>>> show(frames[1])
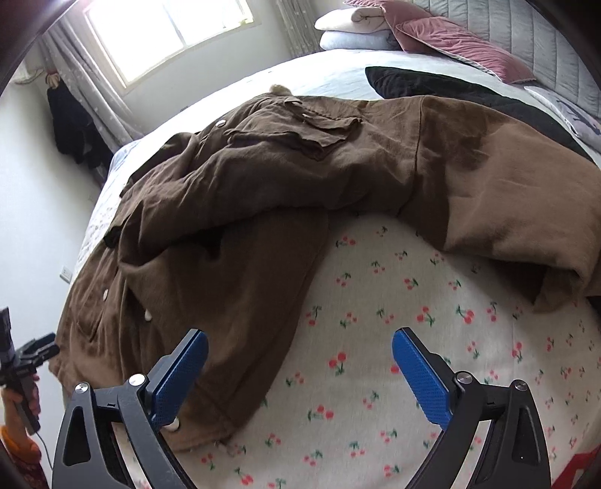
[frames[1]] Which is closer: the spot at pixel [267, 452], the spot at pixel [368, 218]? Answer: spot at pixel [267, 452]
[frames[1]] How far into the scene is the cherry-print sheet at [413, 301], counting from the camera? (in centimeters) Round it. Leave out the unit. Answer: 17
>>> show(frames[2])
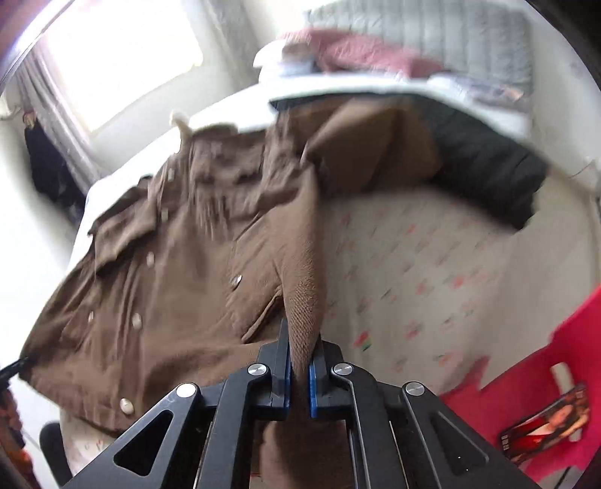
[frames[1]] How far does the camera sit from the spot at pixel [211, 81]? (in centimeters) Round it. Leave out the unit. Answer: 137
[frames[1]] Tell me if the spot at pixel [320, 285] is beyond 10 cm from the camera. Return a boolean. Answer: true
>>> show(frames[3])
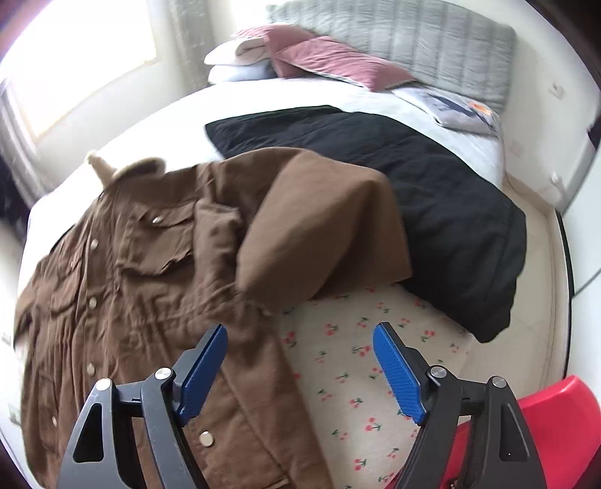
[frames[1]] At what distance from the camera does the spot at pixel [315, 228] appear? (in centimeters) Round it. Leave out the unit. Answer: 20
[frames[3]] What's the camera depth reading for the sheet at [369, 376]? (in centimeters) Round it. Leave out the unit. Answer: 19
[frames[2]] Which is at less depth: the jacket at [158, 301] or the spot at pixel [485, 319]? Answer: spot at pixel [485, 319]
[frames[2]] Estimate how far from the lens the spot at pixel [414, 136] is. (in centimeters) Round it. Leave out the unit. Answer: 26
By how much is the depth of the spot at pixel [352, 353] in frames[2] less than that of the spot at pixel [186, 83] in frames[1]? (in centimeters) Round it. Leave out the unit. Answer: 111
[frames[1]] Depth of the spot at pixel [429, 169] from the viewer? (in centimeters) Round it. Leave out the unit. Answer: 19
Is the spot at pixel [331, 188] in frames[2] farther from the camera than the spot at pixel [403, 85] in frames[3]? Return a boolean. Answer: false
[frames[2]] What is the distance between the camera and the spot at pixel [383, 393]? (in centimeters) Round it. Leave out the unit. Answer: 6
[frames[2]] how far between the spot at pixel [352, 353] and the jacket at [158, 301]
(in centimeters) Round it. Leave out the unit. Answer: 22
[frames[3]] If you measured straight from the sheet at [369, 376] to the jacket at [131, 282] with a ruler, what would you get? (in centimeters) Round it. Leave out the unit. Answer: 28
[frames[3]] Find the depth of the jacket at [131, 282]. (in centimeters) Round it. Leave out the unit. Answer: 23
